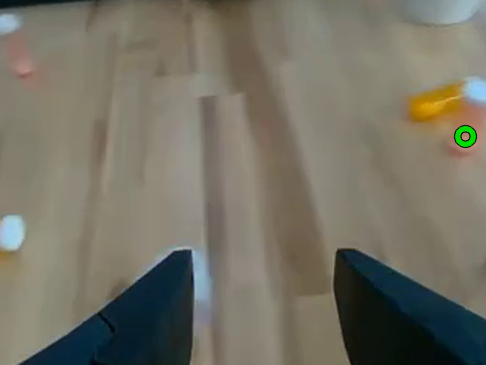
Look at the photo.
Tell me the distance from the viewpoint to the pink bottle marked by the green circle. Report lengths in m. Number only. 0.415
